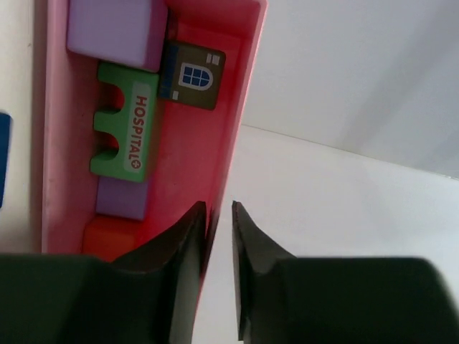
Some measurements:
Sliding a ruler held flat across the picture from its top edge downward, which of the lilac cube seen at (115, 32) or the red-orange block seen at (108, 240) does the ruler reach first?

the lilac cube

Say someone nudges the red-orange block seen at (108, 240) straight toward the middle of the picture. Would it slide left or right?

right

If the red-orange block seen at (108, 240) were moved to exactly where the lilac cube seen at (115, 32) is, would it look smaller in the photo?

no

